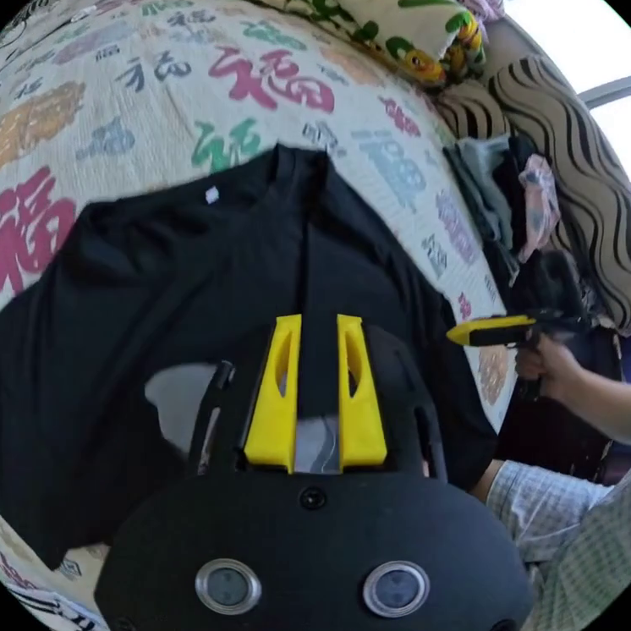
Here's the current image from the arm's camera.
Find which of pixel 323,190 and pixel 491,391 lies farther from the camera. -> pixel 491,391
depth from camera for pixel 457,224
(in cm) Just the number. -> 37.9
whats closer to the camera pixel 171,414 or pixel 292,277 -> pixel 171,414
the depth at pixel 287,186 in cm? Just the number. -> 20.5
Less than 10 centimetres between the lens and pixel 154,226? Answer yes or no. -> No.
